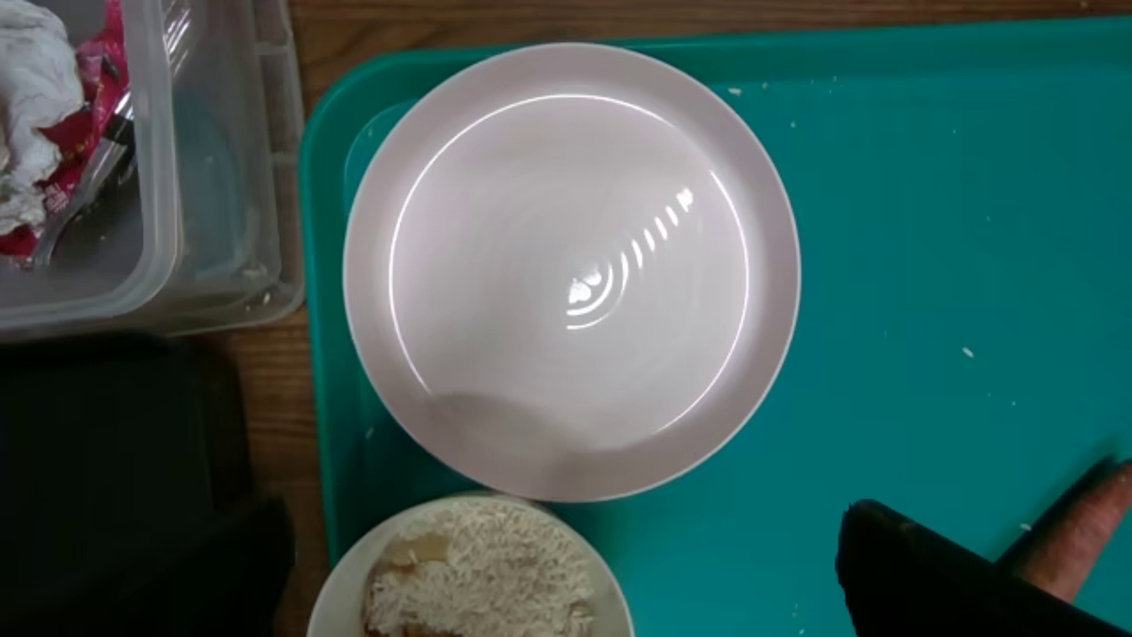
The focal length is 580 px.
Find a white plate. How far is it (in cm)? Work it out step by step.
Pixel: (575, 271)
Endpoints: (572, 45), (572, 499)
Apparent size = 499 − 45 = 454 px
Physical size ≈ 18.5 cm
Distance = focal length × physical size ÷ apparent size = 580 × 18.5 ÷ 454 = 23.6 cm
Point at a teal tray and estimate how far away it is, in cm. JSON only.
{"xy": [945, 131], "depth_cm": 26.3}
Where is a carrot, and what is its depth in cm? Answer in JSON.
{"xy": [1055, 567], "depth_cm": 24.7}
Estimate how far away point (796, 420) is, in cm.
26.1
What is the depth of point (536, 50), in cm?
23.0
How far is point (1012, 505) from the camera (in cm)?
26.6
